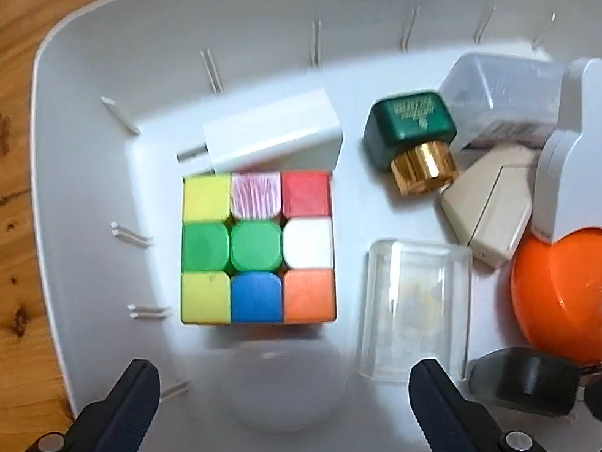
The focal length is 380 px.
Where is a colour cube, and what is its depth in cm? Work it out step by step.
Pixel: (257, 257)
Edge pixels: (181, 248), (333, 247)
Size in pixels = √((333 - 181)² + (248 - 247)²) = 152 px
Real size ≈ 5.2 cm
Depth = focal length × real size / size in pixels = 380 × 5.2 / 152 = 13.0 cm
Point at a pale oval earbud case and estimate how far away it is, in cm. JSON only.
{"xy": [279, 385], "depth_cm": 17.3}
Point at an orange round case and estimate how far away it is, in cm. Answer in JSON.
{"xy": [573, 296], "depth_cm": 12.8}
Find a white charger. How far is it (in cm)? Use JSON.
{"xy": [273, 134], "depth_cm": 14.3}
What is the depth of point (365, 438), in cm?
16.6
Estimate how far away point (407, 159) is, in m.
0.16
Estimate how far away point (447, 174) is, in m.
0.16
